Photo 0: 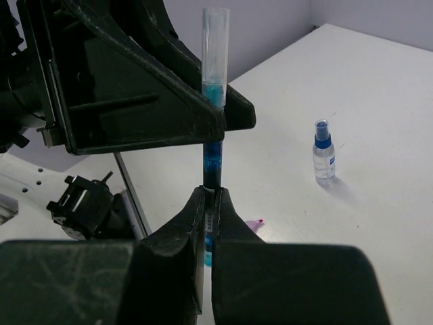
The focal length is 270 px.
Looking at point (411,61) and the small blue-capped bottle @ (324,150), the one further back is point (411,61).
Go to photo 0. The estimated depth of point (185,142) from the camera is 123 millimetres.
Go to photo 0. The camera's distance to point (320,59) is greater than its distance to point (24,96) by 492 millimetres.
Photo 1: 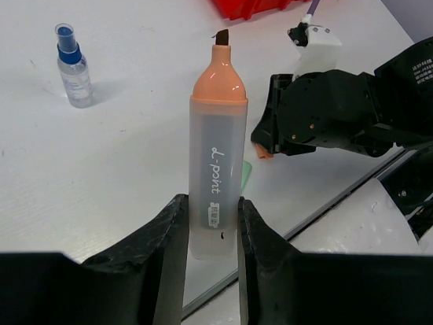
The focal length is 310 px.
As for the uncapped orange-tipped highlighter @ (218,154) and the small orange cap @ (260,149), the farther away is the small orange cap.
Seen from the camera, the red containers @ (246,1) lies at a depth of 516 millimetres.
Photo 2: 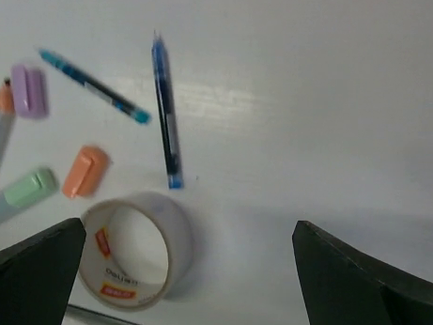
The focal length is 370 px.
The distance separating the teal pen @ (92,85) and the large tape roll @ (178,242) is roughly 146 millimetres.
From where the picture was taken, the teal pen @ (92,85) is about 302 millimetres away.
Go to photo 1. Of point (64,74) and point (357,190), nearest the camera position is point (64,74).
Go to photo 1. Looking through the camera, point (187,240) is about 133 millimetres away.
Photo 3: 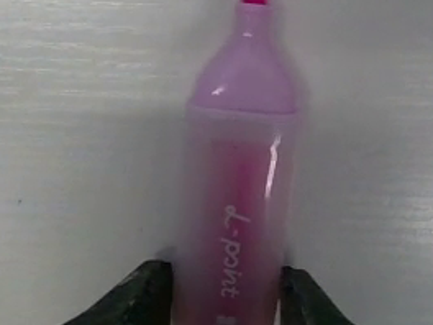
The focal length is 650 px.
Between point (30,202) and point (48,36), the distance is 37 millimetres.
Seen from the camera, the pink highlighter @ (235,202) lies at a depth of 134 millimetres.
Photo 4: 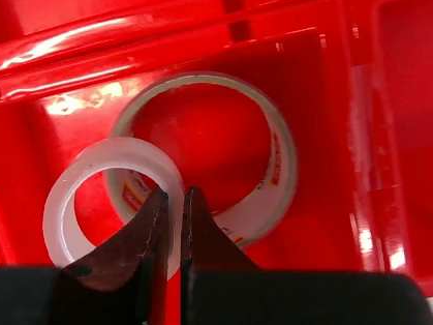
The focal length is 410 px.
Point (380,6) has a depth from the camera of 133 millimetres.
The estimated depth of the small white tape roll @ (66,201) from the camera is 155 millimetres.
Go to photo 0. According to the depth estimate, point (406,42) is 604 millimetres from the camera.
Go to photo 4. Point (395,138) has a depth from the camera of 145 millimetres.
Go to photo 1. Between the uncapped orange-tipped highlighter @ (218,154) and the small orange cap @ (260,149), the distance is 340 millimetres.
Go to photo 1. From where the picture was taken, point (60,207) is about 373 millimetres away.
